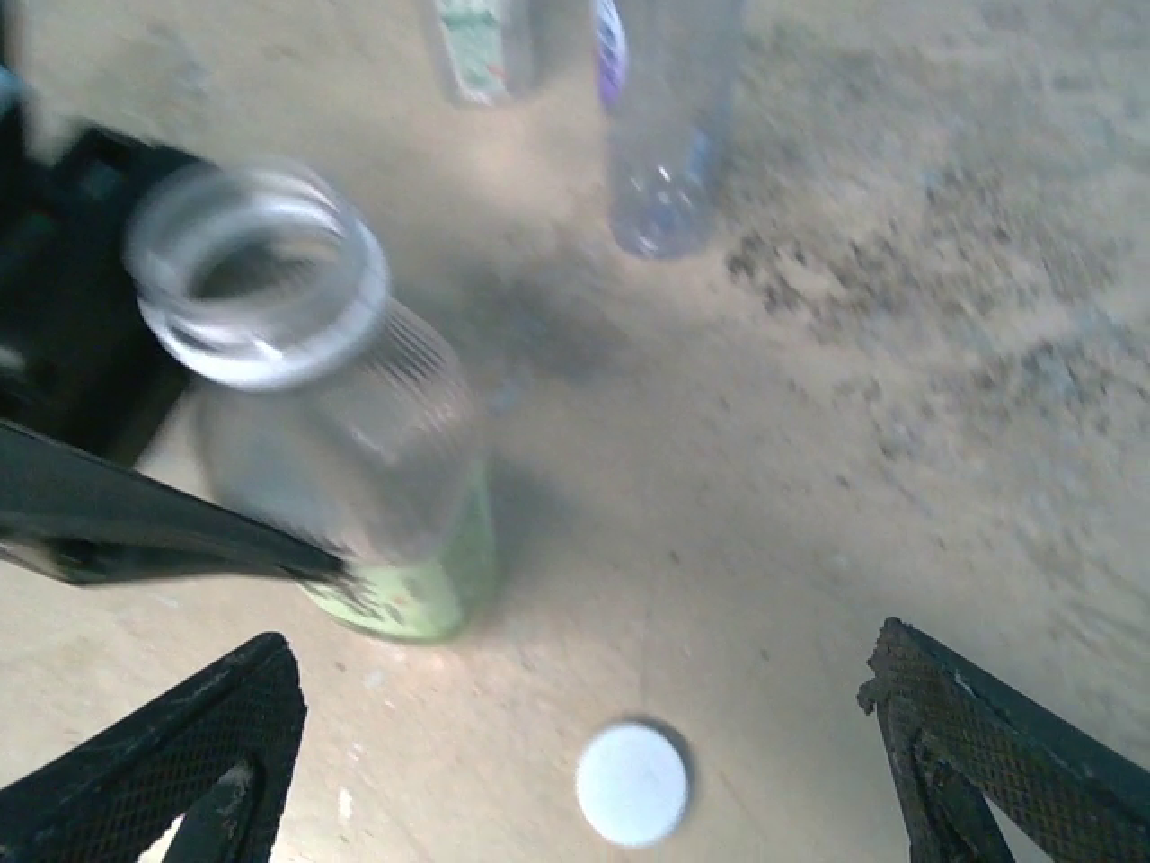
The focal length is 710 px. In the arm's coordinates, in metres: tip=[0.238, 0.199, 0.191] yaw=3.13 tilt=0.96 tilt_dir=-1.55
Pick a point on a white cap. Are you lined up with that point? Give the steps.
White cap: at (633, 782)
Where the gripper would land if lowered straight down: (611, 743)
Error right in the picture ~ 0.007 m
Error up in the picture ~ -0.014 m
Picture right, in the arm's axes = (cos(yaw), sin(yaw)) = (cos(3.13), sin(3.13)) = (-1.000, 0.012)
Picture up, in the arm's axes = (-sin(yaw), cos(yaw)) = (-0.012, -1.000)
Move = error right * picture right + error up * picture up = 0.007 * (-1.000, 0.012) + (-0.014) * (-0.012, -1.000) = (-0.007, 0.014) m
Goal = tip + move = (0.238, 0.199) + (-0.007, 0.014) = (0.231, 0.213) m
Distance to move = sqrt((-0.007)**2 + 0.014**2) = 0.016 m
Lined up (within 0.02 m)? 0.016 < 0.02, so yes
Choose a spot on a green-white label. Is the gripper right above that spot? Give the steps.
Green-white label: at (469, 44)
Where the gripper would land if lowered straight down: (611, 743)
Error right in the picture ~ -0.068 m
Error up in the picture ~ 0.342 m
Picture right, in the arm's axes = (cos(yaw), sin(yaw)) = (cos(3.13), sin(3.13)) = (-1.000, 0.012)
Picture up, in the arm's axes = (-sin(yaw), cos(yaw)) = (-0.012, -1.000)
Move = error right * picture right + error up * picture up = -0.068 * (-1.000, 0.012) + 0.342 * (-0.012, -1.000) = (0.064, -0.343) m
Goal = tip + move = (0.238, 0.199) + (0.064, -0.343) = (0.302, -0.144) m
Distance to move = sqrt(0.064**2 + (-0.343)**2) = 0.349 m
Lined up (within 0.02 m)? 0.349 >= 0.02, so no
